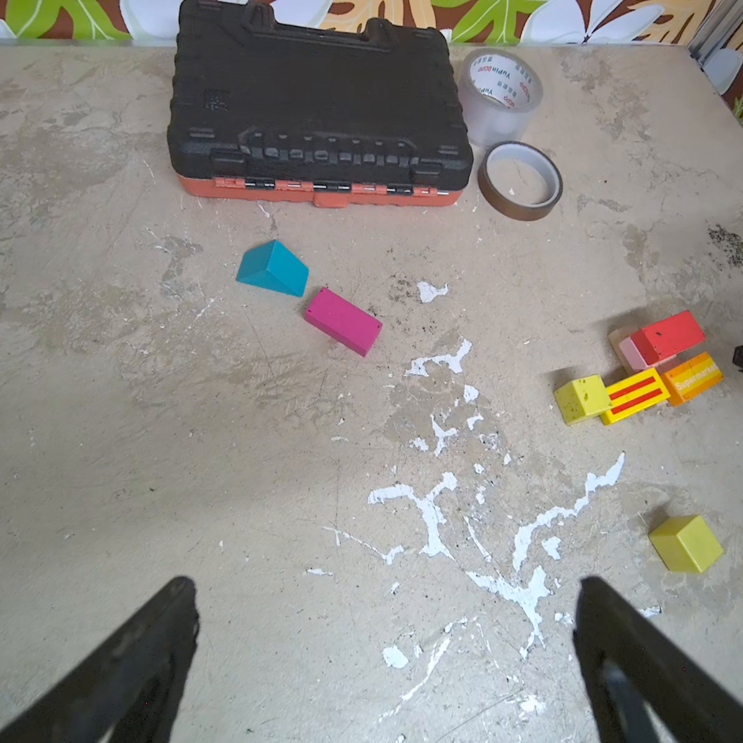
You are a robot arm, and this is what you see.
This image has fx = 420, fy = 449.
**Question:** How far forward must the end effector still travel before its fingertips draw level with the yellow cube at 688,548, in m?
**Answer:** 0.163 metres

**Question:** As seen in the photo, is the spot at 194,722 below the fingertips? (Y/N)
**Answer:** Y

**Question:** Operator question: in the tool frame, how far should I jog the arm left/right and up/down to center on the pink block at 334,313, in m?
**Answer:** Left 0.040 metres / down 0.031 metres

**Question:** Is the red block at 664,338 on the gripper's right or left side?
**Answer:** Right

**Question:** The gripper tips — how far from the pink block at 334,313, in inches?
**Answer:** 10.8 inches

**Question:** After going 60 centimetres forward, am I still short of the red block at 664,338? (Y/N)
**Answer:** N

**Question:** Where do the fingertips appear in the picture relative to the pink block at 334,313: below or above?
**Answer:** Below

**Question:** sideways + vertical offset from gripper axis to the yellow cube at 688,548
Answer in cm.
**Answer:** Right 23.4 centimetres / down 17.2 centimetres

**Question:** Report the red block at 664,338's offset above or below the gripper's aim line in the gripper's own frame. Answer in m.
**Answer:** Down 0.055 metres

